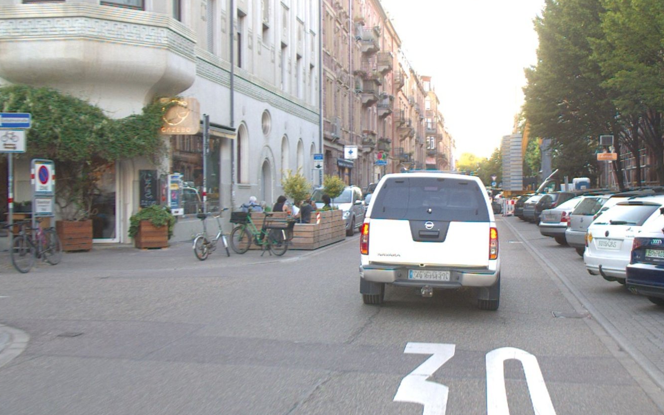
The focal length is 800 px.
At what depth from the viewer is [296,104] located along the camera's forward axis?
1436 inches

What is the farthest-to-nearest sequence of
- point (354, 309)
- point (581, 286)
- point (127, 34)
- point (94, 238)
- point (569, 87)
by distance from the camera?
1. point (569, 87)
2. point (94, 238)
3. point (127, 34)
4. point (581, 286)
5. point (354, 309)

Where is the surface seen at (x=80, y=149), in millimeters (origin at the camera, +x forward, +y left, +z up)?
(18334, 5636, 1246)

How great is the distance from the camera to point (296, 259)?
17.3 meters

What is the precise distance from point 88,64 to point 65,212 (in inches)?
135

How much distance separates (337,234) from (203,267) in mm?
8410

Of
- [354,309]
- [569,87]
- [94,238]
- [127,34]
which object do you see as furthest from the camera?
[569,87]

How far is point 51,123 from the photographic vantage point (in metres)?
17.9

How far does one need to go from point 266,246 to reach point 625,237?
9.16 metres

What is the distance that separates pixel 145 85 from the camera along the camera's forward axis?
19.7 m

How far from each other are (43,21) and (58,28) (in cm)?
43

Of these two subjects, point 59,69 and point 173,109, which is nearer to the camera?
point 59,69

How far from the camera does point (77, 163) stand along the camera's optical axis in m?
19.6

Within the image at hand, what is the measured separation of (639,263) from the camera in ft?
34.3

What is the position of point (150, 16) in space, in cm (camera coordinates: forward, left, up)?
(1926, 430, 433)

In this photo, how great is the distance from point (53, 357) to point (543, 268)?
432 inches

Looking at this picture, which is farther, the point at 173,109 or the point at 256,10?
the point at 256,10

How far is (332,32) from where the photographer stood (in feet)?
148

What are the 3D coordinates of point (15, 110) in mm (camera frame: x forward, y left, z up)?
(18177, 7009, 2056)

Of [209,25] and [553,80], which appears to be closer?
[209,25]

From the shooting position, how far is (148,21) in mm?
19204

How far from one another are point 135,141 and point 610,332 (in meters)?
13.3

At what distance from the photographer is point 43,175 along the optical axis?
1718 centimetres
